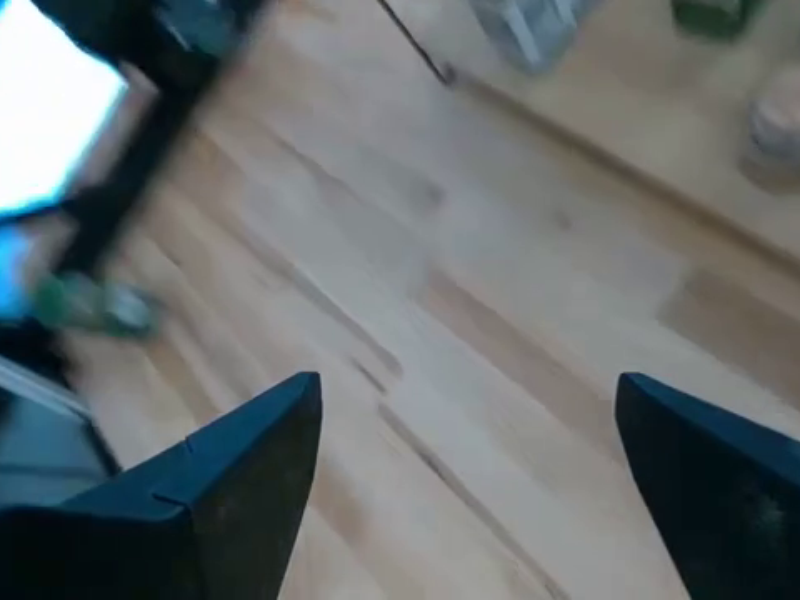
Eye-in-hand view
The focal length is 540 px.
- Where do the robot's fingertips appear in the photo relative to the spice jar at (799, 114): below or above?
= below
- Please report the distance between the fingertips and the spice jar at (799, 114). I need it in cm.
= 22.3
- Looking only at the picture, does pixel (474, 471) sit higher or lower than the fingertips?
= lower
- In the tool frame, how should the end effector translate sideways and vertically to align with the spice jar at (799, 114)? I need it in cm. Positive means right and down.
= (15.4, -5.1)
